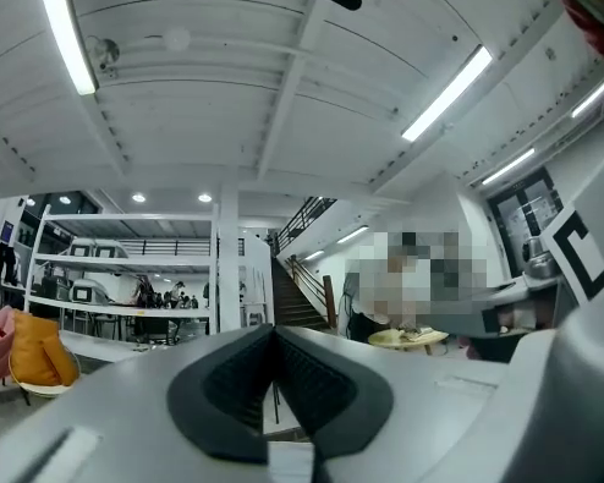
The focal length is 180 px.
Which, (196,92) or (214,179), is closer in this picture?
(196,92)

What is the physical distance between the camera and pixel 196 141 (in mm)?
1844

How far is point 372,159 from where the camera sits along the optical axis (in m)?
2.693

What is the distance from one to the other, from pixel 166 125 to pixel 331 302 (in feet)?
15.317

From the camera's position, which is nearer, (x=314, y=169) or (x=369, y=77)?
(x=369, y=77)

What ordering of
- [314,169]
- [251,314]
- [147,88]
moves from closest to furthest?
[147,88], [314,169], [251,314]

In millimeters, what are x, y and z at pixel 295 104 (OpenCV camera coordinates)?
(-24, -1439, 1666)

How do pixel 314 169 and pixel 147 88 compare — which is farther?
pixel 314 169

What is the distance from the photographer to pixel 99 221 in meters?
1.144

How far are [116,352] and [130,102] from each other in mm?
2457

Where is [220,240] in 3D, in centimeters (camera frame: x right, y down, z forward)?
(-94.9, -1.1, 201.3)

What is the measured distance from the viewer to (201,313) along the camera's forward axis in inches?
50.81

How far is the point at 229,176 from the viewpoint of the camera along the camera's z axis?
2.379 metres

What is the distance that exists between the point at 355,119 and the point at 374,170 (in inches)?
47.94

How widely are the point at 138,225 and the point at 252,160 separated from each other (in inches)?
66.78

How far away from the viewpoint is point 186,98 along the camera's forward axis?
1302mm

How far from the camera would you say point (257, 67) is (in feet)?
4.032

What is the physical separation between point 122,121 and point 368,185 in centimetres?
389.2

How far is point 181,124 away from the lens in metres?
1.558

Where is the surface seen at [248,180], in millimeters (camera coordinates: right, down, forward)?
(-740, -876, 2449)

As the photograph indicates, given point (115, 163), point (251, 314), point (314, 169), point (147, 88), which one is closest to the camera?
point (147, 88)

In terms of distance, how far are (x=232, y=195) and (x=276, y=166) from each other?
79.2cm

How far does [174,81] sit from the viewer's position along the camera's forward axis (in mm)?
1094
